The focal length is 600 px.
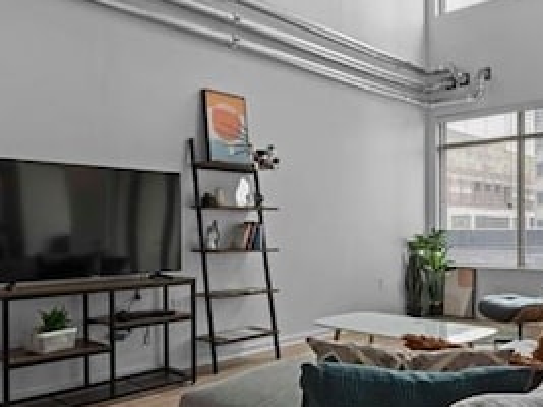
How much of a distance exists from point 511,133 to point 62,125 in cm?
467

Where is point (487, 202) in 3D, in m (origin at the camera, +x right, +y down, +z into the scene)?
(2.54, -0.01, 6.76)

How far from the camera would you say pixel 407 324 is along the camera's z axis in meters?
4.16

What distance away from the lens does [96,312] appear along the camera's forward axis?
437 centimetres

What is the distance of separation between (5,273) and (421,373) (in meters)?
2.99

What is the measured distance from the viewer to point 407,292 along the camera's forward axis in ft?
22.3

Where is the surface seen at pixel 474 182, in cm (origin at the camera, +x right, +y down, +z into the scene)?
(243, -25, 688)

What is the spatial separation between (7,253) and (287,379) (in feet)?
6.85

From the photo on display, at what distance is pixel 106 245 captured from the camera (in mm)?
4188

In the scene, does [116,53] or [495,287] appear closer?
[116,53]

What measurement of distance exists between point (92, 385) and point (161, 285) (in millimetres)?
823

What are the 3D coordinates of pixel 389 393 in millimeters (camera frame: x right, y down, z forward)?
(251, 398, 1227)

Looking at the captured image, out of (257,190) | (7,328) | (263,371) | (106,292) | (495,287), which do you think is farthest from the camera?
(495,287)

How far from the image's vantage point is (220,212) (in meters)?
5.13

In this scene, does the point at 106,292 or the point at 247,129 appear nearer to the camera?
the point at 106,292

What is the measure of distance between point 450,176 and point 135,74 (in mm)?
4078

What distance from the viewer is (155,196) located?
4.47 meters

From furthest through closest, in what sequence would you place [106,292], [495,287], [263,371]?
1. [495,287]
2. [106,292]
3. [263,371]

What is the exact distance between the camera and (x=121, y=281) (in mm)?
4151

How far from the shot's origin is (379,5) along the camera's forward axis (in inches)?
256

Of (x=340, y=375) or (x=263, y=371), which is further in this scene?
(x=263, y=371)

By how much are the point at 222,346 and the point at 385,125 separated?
3.03 meters

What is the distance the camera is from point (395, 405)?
3.96 ft
